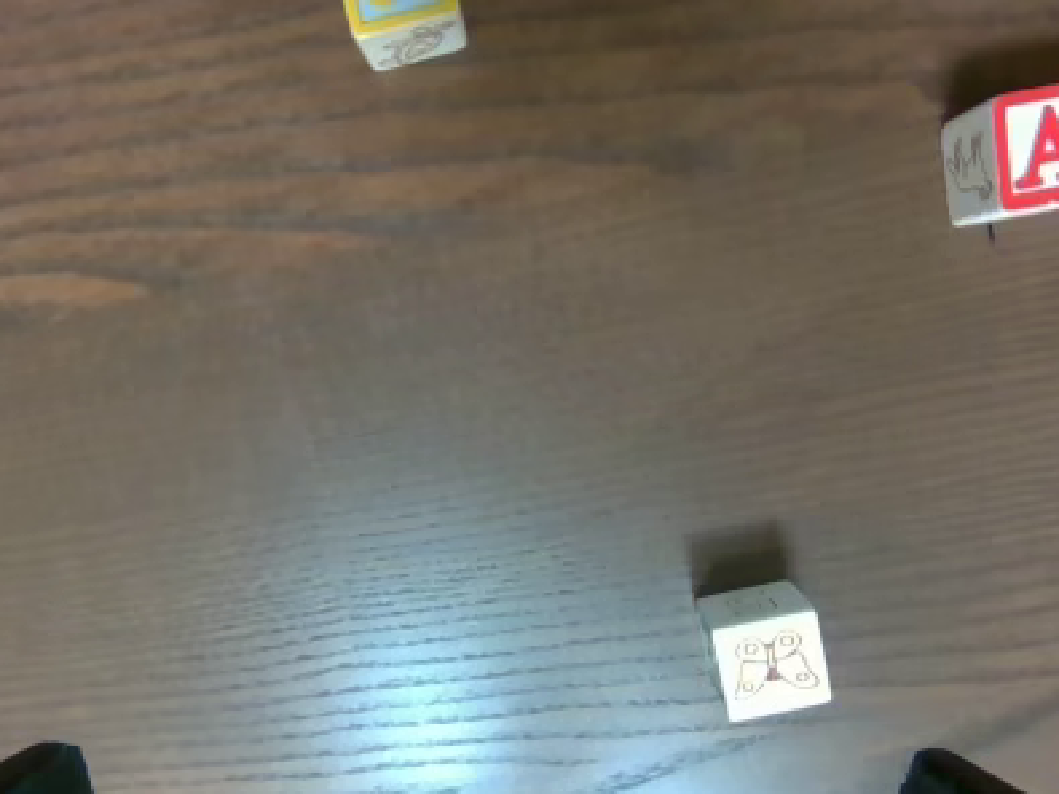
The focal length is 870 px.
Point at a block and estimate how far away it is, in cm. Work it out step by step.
Pixel: (760, 618)
Endpoints: (752, 589), (779, 713)
Size in the image = sqrt((779 - 752)^2 + (713 - 589)^2) = 127 px
True size ≈ 3.7 cm
Distance = focal length * true size / size in the image = 870 * 3.7 / 127 = 25.3 cm
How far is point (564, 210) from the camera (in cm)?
26.3
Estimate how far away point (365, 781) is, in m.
0.297
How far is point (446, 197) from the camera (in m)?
0.264
